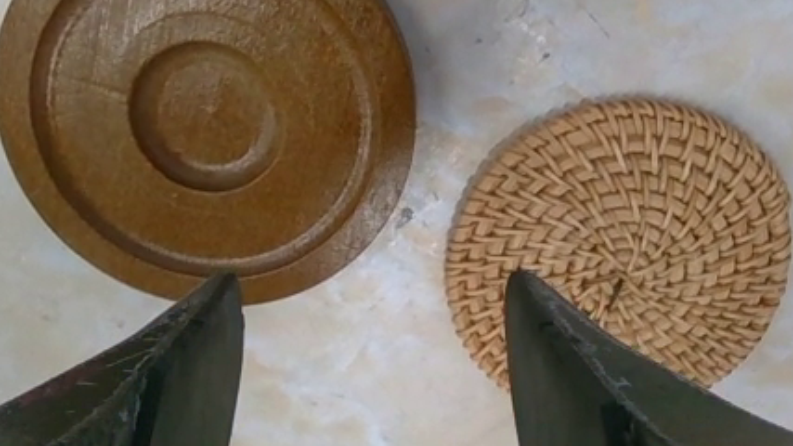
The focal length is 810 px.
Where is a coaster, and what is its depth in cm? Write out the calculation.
Location: (626, 203)
Edge pixels: (448, 244), (789, 241)
Span in the image = sqrt((789 - 448)^2 + (244 - 241)^2) = 341 px
Real span: about 9.6 cm
Depth = focal length * real span / span in the image = 810 * 9.6 / 341 = 22.8 cm
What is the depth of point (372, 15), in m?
0.197
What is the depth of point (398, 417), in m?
0.253
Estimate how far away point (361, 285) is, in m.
0.237
